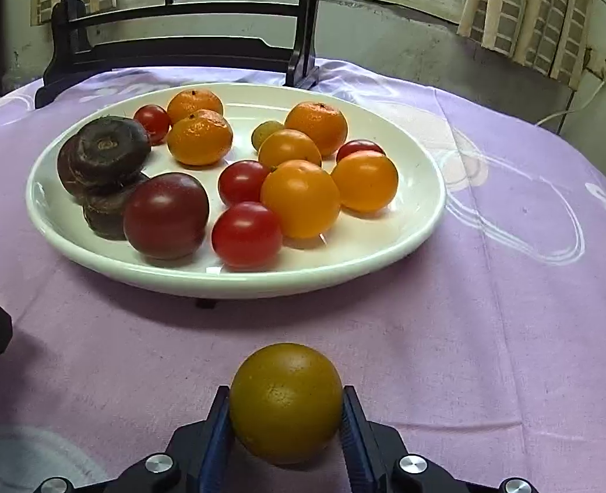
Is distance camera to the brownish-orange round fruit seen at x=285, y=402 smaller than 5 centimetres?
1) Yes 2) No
2
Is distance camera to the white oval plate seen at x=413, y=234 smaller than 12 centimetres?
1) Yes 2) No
2
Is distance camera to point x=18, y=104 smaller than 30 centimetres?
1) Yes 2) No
2
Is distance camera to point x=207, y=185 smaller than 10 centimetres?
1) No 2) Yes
1
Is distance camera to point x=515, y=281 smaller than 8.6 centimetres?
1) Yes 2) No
2
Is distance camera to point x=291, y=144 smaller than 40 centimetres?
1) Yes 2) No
1
